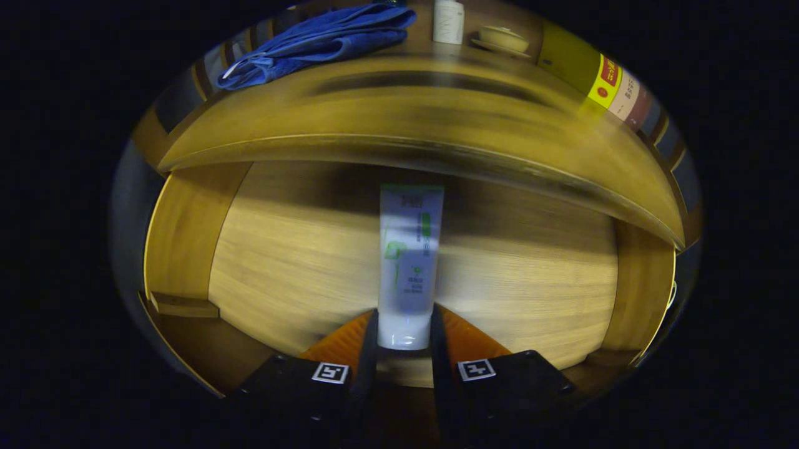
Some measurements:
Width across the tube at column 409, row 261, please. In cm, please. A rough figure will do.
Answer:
My estimate is 4 cm.
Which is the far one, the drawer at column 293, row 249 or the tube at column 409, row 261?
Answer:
The drawer is the farther one.
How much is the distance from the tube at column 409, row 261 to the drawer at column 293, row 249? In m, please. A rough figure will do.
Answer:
Close to 0.10 m.
